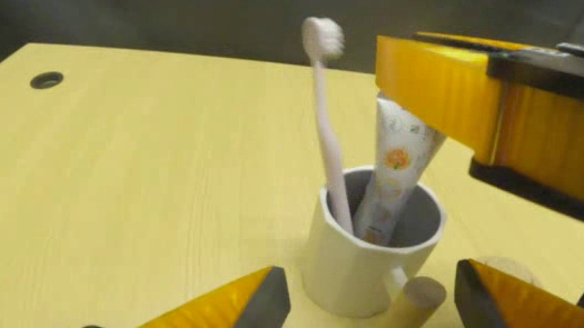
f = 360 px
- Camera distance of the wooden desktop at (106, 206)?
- Relative to the camera, the wooden desktop at (106, 206) sits at a depth of 290 millimetres.
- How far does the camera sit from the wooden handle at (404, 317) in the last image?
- In camera coordinates, the wooden handle at (404, 317) in the last image has a depth of 158 millimetres.
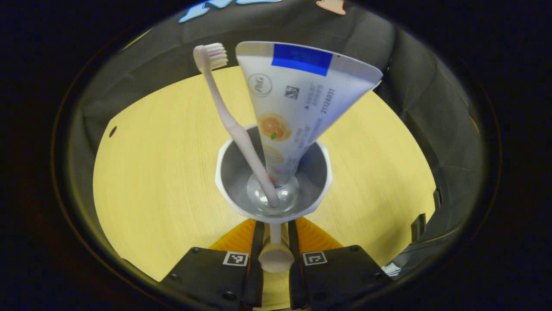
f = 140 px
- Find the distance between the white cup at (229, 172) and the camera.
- The white cup at (229, 172) lies at roughly 105 millimetres from the camera.
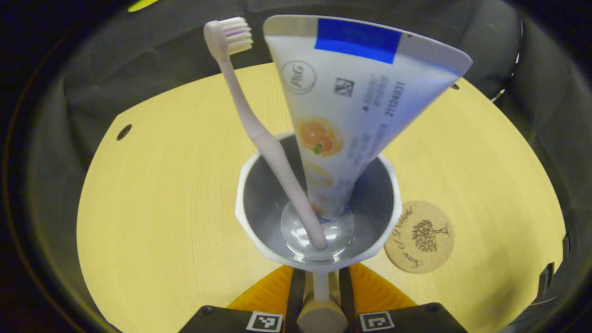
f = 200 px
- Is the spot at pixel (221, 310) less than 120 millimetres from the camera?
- Yes.
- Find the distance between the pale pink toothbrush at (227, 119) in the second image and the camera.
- The z-distance from the camera to the pale pink toothbrush at (227, 119) in the second image is 88 millimetres.
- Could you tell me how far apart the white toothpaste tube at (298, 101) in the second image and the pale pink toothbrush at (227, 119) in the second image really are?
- The pale pink toothbrush at (227, 119) in the second image lies at a distance from the white toothpaste tube at (298, 101) in the second image of about 59 millimetres.
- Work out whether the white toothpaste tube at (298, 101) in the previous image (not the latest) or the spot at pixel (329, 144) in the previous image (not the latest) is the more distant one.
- When the white toothpaste tube at (298, 101) in the previous image (not the latest) and the spot at pixel (329, 144) in the previous image (not the latest) are compared by camera distance, the farther is the spot at pixel (329, 144) in the previous image (not the latest).
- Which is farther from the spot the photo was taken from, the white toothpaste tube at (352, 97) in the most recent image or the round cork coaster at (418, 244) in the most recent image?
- Given the white toothpaste tube at (352, 97) in the most recent image and the round cork coaster at (418, 244) in the most recent image, the farther one from the lens is the round cork coaster.
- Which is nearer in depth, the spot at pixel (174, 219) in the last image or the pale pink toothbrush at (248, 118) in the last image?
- Comparing the spot at pixel (174, 219) in the last image and the pale pink toothbrush at (248, 118) in the last image, the smaller distance from the camera belongs to the pale pink toothbrush at (248, 118) in the last image.
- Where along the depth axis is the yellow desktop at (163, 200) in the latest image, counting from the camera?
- Measured from the camera, the yellow desktop at (163, 200) in the latest image is 228 millimetres away.
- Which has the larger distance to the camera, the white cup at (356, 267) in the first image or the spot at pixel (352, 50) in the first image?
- Comparing the white cup at (356, 267) in the first image with the spot at pixel (352, 50) in the first image, the object at greater depth is the spot at pixel (352, 50) in the first image.
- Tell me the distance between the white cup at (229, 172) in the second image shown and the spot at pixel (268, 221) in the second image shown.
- Measured point to point, the white cup at (229, 172) in the second image shown and the spot at pixel (268, 221) in the second image shown are 52 millimetres apart.
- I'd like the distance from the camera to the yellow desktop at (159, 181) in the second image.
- The distance from the camera to the yellow desktop at (159, 181) in the second image is 182 millimetres.
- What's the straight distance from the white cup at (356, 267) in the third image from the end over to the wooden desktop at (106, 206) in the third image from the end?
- Straight-line distance, the white cup at (356, 267) in the third image from the end to the wooden desktop at (106, 206) in the third image from the end: 225 millimetres.
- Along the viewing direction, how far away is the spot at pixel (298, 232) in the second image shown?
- The distance from the camera to the spot at pixel (298, 232) in the second image shown is 97 millimetres.
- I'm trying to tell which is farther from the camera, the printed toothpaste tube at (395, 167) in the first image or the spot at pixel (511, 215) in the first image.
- Of the printed toothpaste tube at (395, 167) in the first image and the spot at pixel (511, 215) in the first image, the more distant from the viewpoint is the spot at pixel (511, 215) in the first image.
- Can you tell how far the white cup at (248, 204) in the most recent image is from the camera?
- The distance between the lens and the white cup at (248, 204) in the most recent image is 96 millimetres.
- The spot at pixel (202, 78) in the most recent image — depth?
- The z-distance from the camera to the spot at pixel (202, 78) in the most recent image is 458 millimetres.
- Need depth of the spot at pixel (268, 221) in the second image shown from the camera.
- The spot at pixel (268, 221) in the second image shown lies at roughly 79 millimetres from the camera.
